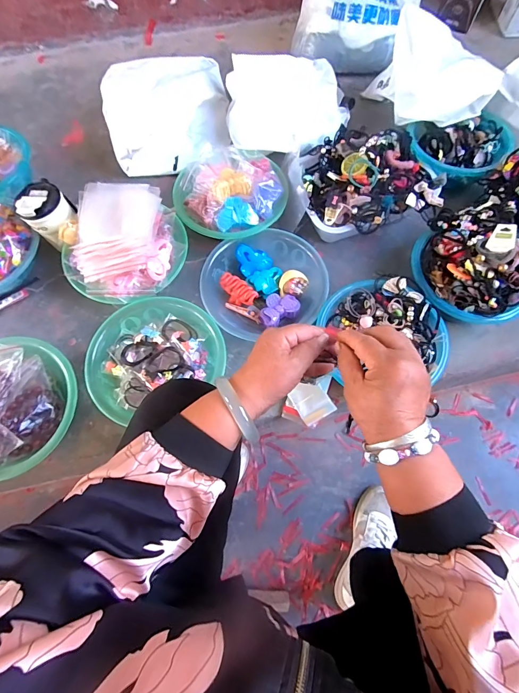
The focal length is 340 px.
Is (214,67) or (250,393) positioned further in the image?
(214,67)

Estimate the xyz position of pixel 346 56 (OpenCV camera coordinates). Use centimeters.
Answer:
(23.2, -77.2, 91.8)

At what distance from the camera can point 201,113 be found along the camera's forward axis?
0.848 metres

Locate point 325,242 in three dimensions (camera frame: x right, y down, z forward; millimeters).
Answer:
(148, -233, 773)

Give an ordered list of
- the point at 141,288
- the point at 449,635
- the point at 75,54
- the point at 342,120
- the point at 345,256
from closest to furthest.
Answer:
the point at 449,635 < the point at 141,288 < the point at 345,256 < the point at 342,120 < the point at 75,54

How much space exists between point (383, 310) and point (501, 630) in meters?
0.459

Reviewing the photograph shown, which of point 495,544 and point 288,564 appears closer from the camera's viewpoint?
point 495,544

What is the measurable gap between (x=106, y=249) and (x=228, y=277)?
0.225 m

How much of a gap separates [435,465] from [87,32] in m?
1.430

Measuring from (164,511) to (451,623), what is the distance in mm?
231

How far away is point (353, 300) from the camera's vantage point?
0.629 meters

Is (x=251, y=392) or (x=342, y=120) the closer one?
(x=251, y=392)

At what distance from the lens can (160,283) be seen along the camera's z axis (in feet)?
2.141

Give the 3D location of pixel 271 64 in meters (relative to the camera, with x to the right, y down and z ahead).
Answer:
(0.029, -0.676, 0.828)

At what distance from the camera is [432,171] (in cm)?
74.1

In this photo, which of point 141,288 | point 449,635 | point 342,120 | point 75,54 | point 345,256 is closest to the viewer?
point 449,635

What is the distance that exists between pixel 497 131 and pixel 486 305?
1.492 ft

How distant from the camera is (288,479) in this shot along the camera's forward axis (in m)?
0.772

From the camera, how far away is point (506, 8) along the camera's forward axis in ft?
3.366

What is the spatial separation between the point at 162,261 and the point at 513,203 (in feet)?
2.236

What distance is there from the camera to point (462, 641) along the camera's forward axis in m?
0.233

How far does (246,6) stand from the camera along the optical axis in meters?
1.044

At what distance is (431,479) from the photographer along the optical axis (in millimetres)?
284
